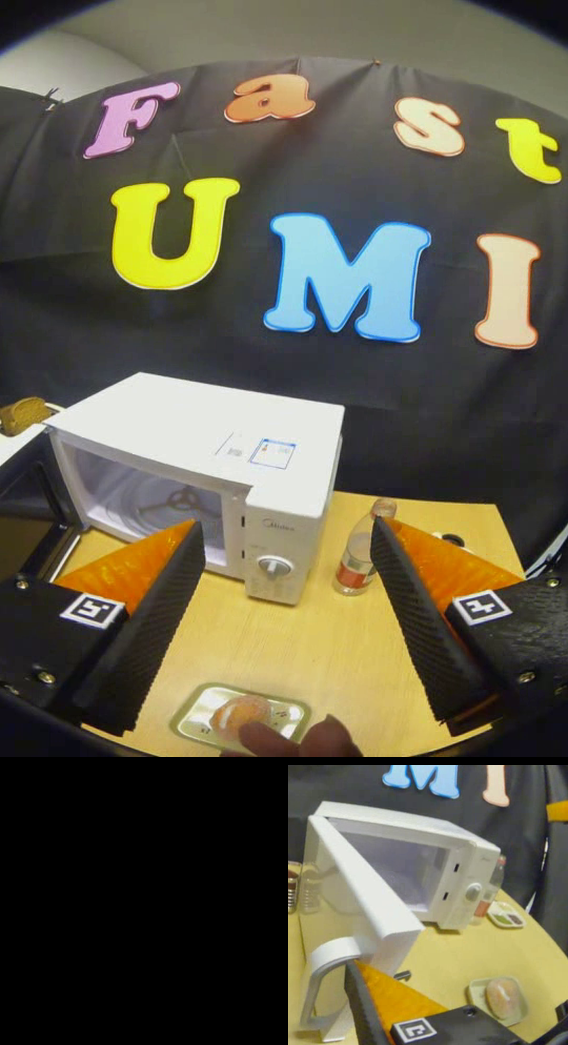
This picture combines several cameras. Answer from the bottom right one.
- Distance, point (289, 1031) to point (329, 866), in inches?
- 11 inches
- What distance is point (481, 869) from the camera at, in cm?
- 58 centimetres
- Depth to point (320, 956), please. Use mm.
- 163 millimetres
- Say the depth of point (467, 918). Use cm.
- 67 centimetres
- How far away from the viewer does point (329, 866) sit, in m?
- 0.24 metres
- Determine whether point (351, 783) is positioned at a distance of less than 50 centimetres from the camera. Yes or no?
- No
